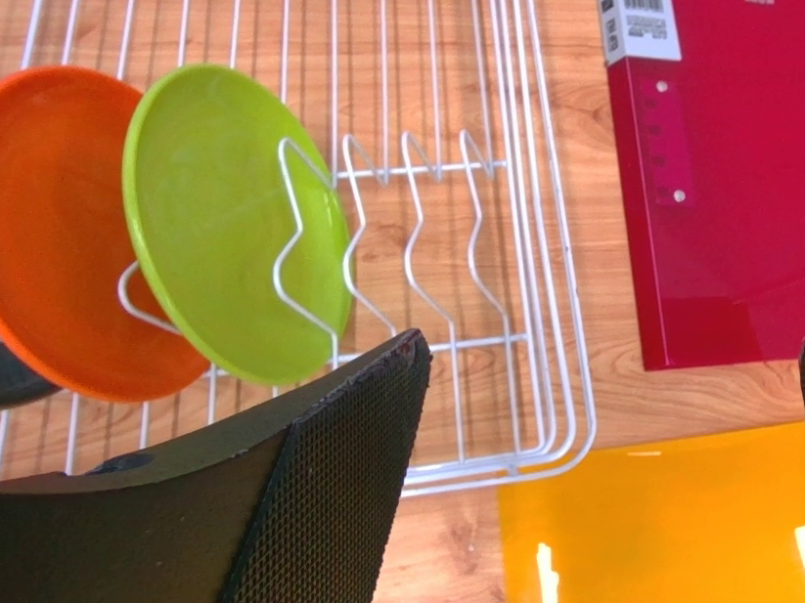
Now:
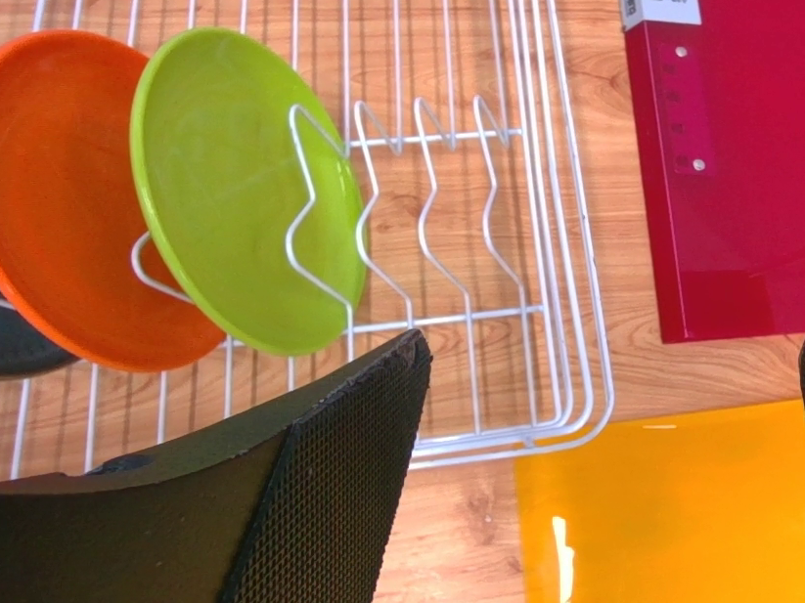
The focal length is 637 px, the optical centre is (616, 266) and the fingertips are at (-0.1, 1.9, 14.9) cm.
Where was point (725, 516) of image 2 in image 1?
[709, 542]
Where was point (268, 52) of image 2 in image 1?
[259, 86]
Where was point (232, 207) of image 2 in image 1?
[220, 238]
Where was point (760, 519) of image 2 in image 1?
[745, 544]
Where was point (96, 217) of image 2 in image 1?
[83, 248]
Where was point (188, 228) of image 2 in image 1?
[175, 257]
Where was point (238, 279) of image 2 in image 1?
[223, 308]
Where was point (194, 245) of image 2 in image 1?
[181, 274]
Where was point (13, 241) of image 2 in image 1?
out of view
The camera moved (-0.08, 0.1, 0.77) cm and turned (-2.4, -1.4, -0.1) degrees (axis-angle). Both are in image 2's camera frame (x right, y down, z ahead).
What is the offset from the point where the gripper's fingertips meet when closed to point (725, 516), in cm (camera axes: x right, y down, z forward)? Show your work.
Same point in image 1: (709, 542)
Lens distortion: small
Without the rotation = (709, 542) rotated by (2.4, 1.4, 0.1) degrees = (723, 512)
Shift in y = 512 − 516 = -4 px, too small to triangulate
Estimated depth ≈ 34.4 cm
Right of the camera = (x − centre x) × depth / focal length = (725 − 616) × 34.4 / 637 = 5.9 cm
Down from the camera = (y − centre y) × depth / focal length = (516 − 266) × 34.4 / 637 = 13.5 cm
Offset = (right, down, depth) − fingertips = (5.9, 13.5, 34.4) − (-0.1, 1.9, 14.9) = (6.0, 11.6, 19.5) cm
Between the fingers? no
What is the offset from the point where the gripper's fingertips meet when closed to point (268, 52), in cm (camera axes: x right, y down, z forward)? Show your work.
Same point in image 1: (259, 86)
Lens distortion: small
Without the rotation = (259, 86) rotated by (2.4, 1.4, 0.1) degrees = (275, 59)
Shift in x = 275 − 268 = 7 px, too small to triangulate
Estimated depth ≈ 30.6 cm
Right of the camera ≈ -16.9 cm
Down from the camera ≈ -10.4 cm
Offset = (right, down, depth) − fingertips = (-16.9, -10.4, 30.6) − (-0.1, 1.9, 14.9) = (-16.8, -12.3, 15.7) cm
Between the fingers? no
